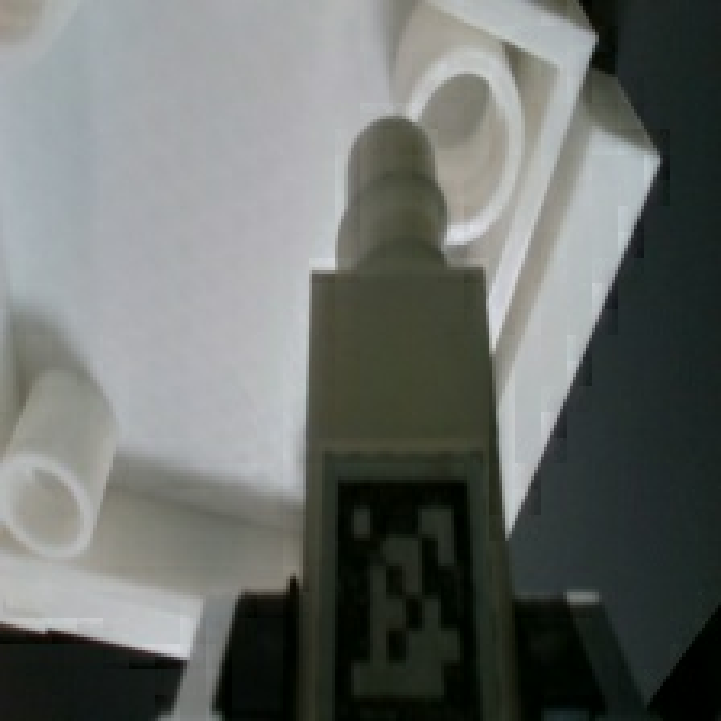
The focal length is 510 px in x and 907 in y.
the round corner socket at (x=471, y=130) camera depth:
152mm
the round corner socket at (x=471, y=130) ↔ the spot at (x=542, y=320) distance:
39mm
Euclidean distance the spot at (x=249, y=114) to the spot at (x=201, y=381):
66mm
